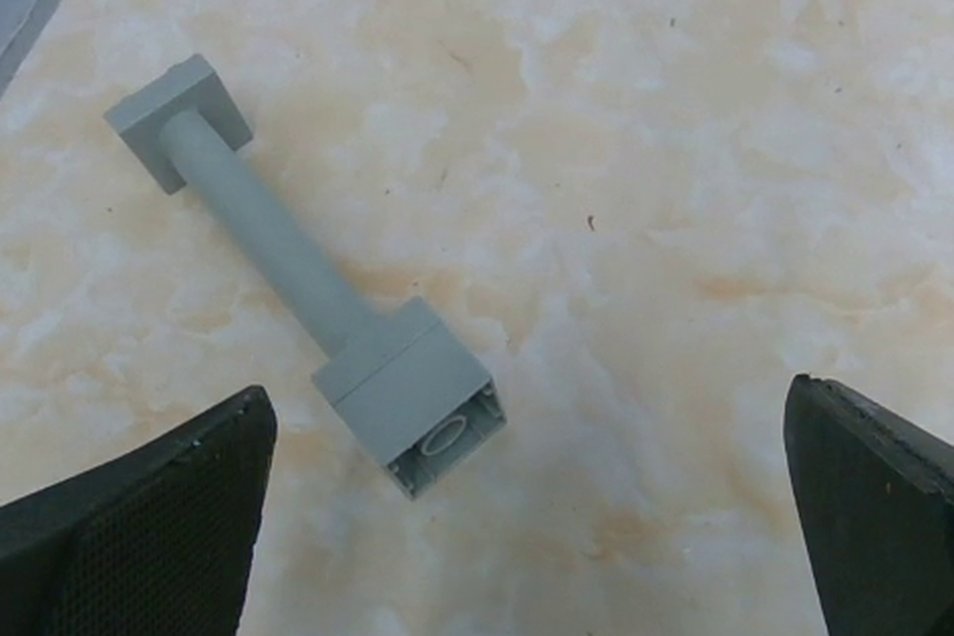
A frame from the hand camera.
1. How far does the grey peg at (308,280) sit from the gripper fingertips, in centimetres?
The gap is 9.3 cm.
